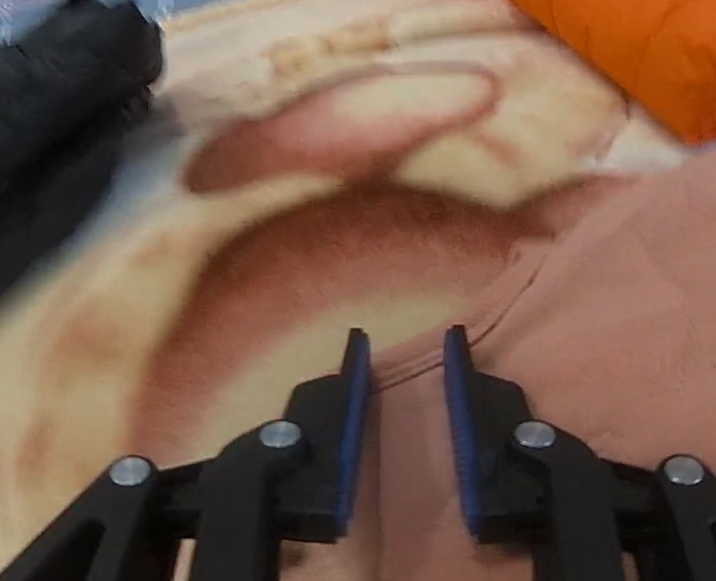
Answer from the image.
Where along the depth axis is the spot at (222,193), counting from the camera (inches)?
Roughly 9.3in.
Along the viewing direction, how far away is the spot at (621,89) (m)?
Looks like 0.250m.
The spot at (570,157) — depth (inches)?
Close to 8.8in.
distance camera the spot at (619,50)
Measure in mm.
Somewhere near 226mm.
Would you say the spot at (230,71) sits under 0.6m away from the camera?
Yes
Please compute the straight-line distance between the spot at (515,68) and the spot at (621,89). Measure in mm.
Approximately 72mm.
